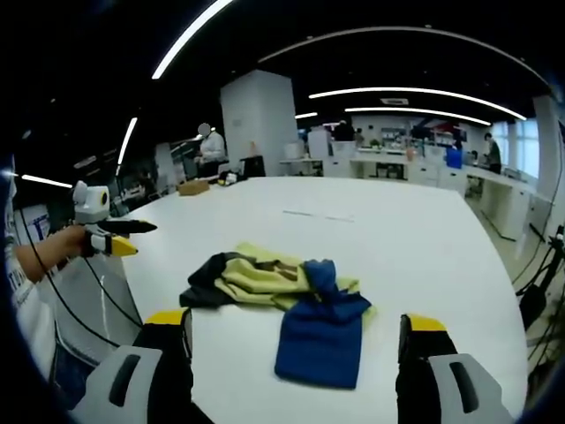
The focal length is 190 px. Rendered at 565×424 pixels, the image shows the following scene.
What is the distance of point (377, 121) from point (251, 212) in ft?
18.208

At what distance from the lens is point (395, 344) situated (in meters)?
0.184

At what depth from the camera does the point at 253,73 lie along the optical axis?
237.0 cm

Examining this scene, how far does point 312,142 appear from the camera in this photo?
2.485 meters

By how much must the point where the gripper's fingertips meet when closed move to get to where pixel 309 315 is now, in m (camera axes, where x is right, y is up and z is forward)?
(0.014, -0.071, 0.117)

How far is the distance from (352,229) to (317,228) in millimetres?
101

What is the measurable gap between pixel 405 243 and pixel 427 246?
0.198 feet

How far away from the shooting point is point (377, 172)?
166.00 inches

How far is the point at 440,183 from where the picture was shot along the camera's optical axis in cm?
167.0

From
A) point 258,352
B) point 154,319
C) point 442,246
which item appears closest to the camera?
point 154,319

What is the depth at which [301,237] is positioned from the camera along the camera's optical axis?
0.499 m

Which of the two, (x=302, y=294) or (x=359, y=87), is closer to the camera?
(x=302, y=294)

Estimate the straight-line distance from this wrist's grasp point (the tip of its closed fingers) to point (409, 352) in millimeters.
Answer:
81

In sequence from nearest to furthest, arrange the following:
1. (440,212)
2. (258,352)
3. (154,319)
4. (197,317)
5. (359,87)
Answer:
(154,319)
(258,352)
(197,317)
(440,212)
(359,87)

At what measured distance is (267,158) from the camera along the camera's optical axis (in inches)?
115.89

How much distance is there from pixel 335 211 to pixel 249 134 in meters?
2.880

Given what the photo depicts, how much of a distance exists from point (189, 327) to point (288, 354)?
16.3 cm

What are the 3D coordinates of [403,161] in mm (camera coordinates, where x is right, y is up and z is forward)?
(1380, 810, 1930)

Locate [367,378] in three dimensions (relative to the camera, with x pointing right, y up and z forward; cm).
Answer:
(8.7, -17.4, 14.8)

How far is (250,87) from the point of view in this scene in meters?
2.524

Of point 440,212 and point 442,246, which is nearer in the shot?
point 442,246

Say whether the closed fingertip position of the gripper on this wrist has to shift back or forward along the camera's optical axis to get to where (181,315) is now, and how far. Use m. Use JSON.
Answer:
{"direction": "back", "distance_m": 0.047}

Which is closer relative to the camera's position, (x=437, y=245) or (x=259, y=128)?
(x=437, y=245)

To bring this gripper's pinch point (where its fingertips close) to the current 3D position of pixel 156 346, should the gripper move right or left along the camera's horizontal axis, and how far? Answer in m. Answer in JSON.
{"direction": "left", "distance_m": 0.072}

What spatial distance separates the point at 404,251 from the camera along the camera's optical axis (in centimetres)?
37.2

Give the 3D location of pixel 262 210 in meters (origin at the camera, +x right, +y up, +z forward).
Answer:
(-0.114, 0.062, 0.730)

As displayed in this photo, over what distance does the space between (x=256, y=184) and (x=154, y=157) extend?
4948 mm
